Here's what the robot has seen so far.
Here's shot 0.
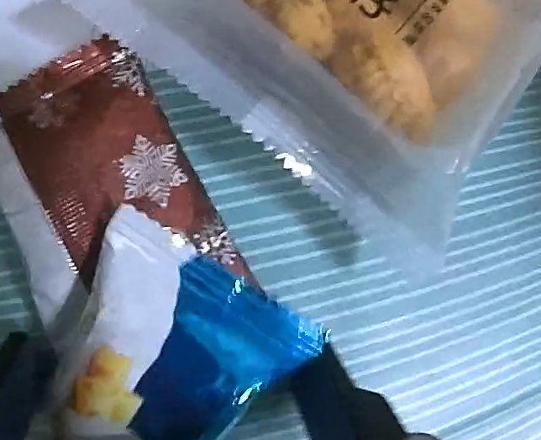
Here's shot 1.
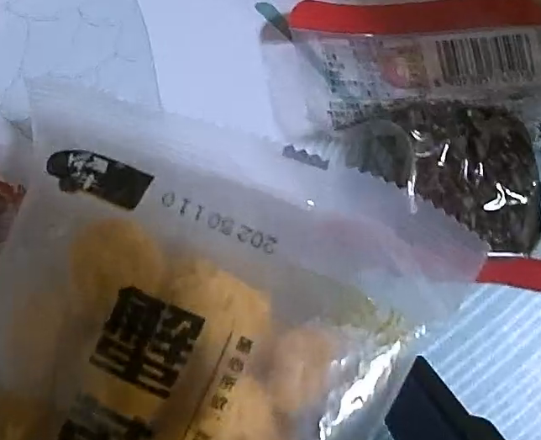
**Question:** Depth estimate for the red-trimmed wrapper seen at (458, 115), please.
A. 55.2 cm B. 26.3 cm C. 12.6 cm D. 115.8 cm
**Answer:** C.

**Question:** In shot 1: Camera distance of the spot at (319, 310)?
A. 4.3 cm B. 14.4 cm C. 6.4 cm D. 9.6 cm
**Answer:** D.

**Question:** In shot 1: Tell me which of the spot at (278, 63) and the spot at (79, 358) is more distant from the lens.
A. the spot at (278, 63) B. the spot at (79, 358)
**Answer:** A.

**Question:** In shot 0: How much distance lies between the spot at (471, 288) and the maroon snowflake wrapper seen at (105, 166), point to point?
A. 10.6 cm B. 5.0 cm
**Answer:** A.

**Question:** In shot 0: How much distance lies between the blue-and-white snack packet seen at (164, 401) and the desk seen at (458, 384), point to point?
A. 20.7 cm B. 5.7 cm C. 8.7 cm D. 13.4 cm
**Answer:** C.

